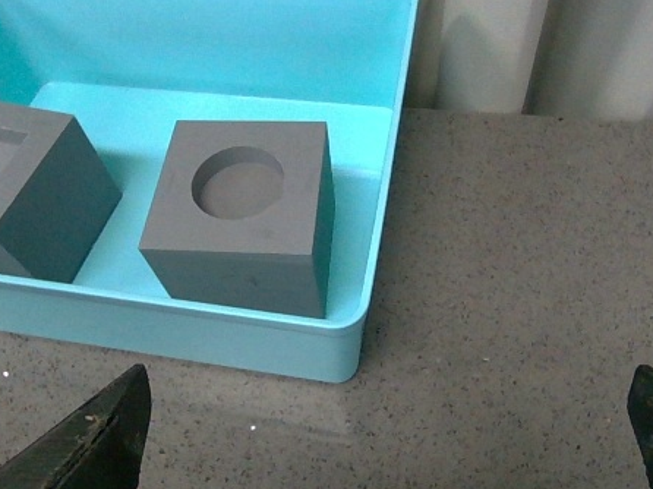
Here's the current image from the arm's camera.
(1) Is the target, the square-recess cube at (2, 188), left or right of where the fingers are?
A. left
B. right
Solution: A. left
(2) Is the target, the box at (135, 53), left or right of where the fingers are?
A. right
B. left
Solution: B. left
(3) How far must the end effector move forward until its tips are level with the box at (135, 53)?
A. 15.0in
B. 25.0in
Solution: A. 15.0in
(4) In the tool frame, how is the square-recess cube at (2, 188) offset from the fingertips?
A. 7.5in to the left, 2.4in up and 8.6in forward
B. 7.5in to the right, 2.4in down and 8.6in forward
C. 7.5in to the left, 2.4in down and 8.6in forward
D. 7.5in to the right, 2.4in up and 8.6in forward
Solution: C. 7.5in to the left, 2.4in down and 8.6in forward
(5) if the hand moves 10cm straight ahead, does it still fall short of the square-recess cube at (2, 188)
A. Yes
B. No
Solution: A. Yes
